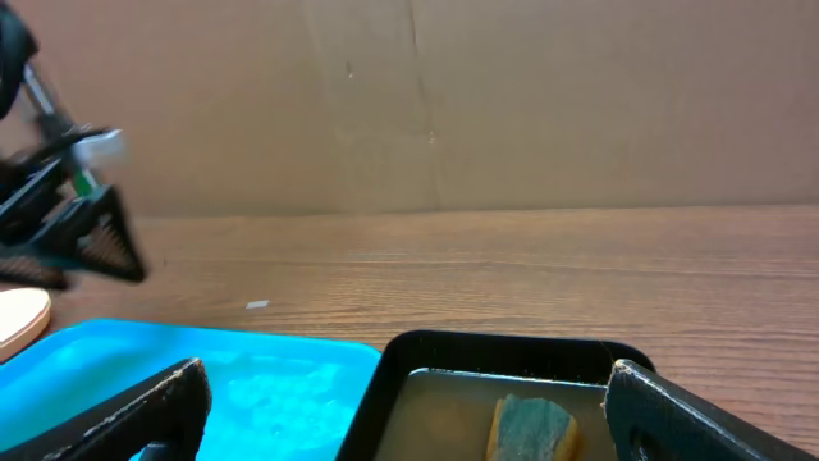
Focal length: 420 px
Prompt: State the lateral offset of the sponge @ (531, 429) with respect to the gripper tips. Answer in inches. Roughly is fine.
Response: 3 inches to the right

Prompt: wrist cam says up or down from the tool axis for the sponge @ (531, 429)?
Response: down

